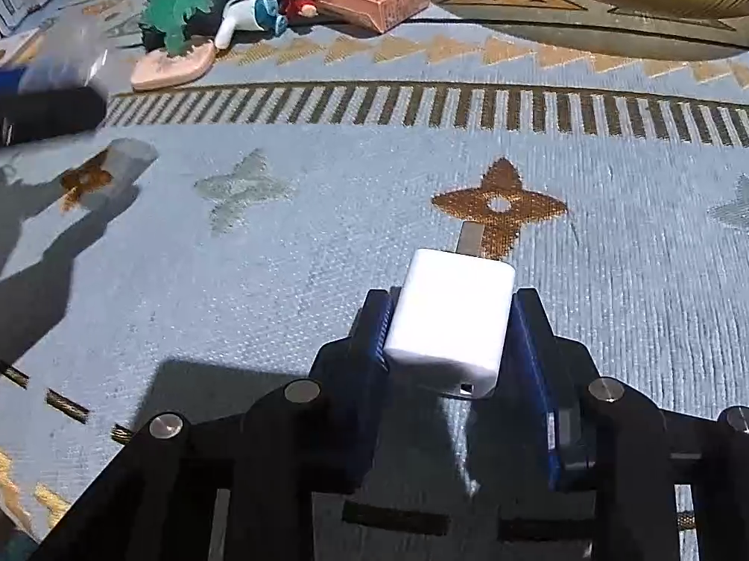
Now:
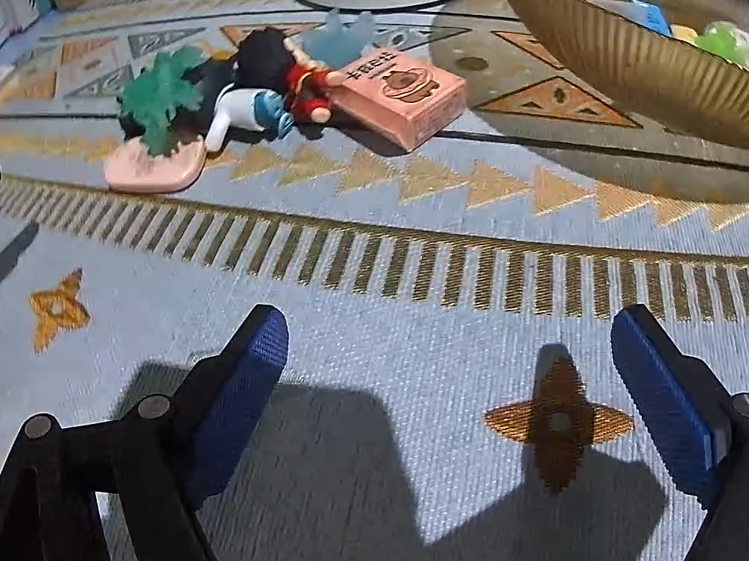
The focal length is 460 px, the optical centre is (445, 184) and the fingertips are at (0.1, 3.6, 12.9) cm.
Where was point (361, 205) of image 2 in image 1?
[340, 69]
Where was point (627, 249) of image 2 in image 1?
[563, 87]
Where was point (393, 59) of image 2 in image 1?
out of view
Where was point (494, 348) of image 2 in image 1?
[443, 153]
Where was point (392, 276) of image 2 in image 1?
[362, 111]
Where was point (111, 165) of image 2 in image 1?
[136, 69]
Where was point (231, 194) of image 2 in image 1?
[236, 76]
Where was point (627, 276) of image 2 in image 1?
[563, 104]
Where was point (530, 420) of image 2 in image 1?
[471, 202]
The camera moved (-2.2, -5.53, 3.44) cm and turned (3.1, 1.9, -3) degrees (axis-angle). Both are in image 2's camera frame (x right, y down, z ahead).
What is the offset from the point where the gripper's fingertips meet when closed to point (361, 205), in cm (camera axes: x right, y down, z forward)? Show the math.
In image 1: (340, 69)
Lens distortion: small
With the camera's turn undone = (340, 69) rotated by (-3.1, -1.9, 3) degrees = (331, 89)
Parallax in y = 89 − 205 = -116 px
Pixels from centre = 89 − 184 = -95 px
Depth = (focal length × move down − pixels from centre × move ahead) ÷ parallax = (460 × (-5.53) − (-95) × 3.44) ÷ (-116) = (-2543.8 − (-326.8)) ÷ (-116) = -2217 ÷ (-116) = 19.1 cm
Right of the camera = (x − centre x) × depth ÷ focal length = (361 − 445) × 19.1 ÷ 460 = -3.5 cm
Down from the camera = (y − centre y) × depth ÷ focal length = (205 − 184) × 19.1 ÷ 460 = 0.9 cm
Offset = (right, down, depth) − fingertips = (-3.5, 0.9, 19.1) − (0.1, 3.6, 12.9) = (-3.6, -2.7, 6.2) cm
Between the fingers? no
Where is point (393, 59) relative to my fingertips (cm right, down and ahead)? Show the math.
In image 1: out of view, so can't triangulate
Depth ≈ 22.1 cm
Right of the camera ≈ -2.6 cm
Down from the camera ≈ -6.2 cm
Offset = (right, down, depth) − fingertips = (-2.6, -6.2, 22.1) − (0.1, 3.6, 12.9) = (-2.7, -9.8, 9.2) cm
Between the fingers? no
